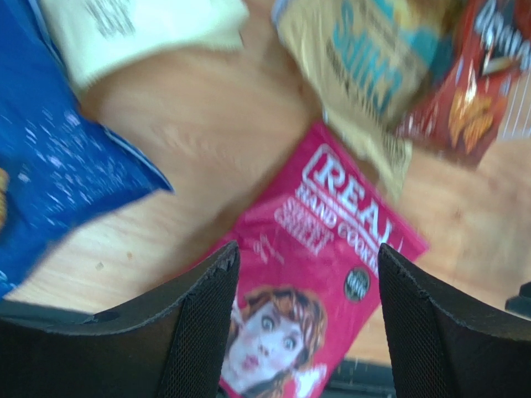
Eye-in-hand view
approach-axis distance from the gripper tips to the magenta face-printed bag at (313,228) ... 0.11 m
